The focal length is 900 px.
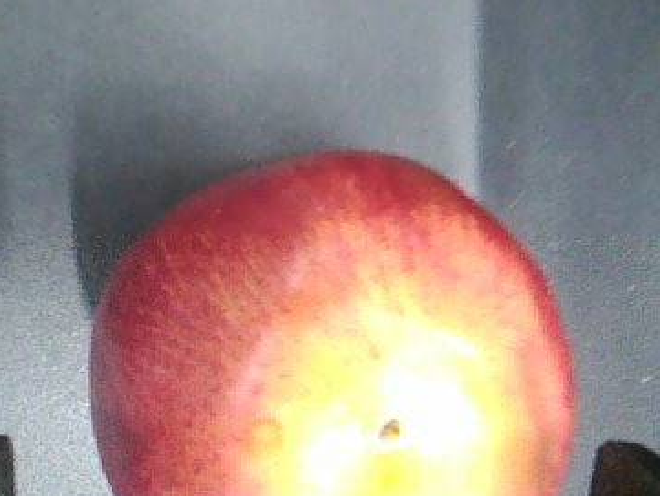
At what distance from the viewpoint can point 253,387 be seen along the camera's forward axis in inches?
4.91

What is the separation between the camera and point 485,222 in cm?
14.3

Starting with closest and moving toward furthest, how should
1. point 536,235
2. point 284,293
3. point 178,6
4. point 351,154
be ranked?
point 284,293 < point 351,154 < point 178,6 < point 536,235

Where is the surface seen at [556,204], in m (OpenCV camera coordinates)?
(0.048, -0.009, 0.195)

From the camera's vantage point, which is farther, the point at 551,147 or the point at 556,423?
the point at 551,147

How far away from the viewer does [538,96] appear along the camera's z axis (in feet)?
0.62

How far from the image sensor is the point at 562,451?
0.15 metres

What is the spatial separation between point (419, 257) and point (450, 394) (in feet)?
0.07

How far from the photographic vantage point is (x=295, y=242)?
12.9 cm

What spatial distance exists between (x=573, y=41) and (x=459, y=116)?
2.7 cm

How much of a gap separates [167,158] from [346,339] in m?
0.07

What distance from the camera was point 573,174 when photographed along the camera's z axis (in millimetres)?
195

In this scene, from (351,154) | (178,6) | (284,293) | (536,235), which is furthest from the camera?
(536,235)

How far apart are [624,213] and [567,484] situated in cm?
6.7

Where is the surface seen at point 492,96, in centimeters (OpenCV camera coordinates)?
(3.3, -3.1, 18.8)

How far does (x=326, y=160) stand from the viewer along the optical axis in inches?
5.68

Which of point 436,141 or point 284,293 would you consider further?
point 436,141

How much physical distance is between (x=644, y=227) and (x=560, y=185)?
0.87 inches

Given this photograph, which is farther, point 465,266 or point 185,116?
point 185,116

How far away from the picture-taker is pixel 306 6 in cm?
17.8

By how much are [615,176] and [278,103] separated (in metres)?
0.07

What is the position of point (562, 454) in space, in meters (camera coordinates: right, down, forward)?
(0.037, 0.033, 0.146)

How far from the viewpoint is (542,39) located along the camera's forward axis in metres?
0.19
